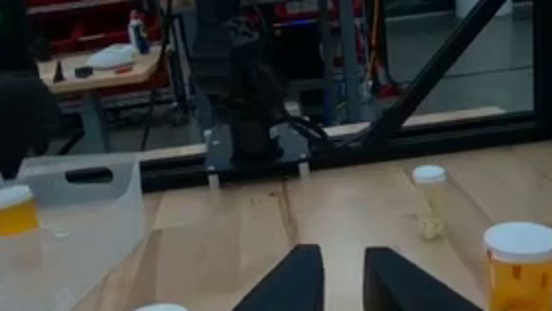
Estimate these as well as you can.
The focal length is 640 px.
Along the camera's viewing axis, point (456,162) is 731 millimetres out.
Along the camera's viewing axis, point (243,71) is 723 millimetres out.
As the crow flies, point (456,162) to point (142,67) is 1726 millimetres.
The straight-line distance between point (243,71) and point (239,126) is 71 millimetres.
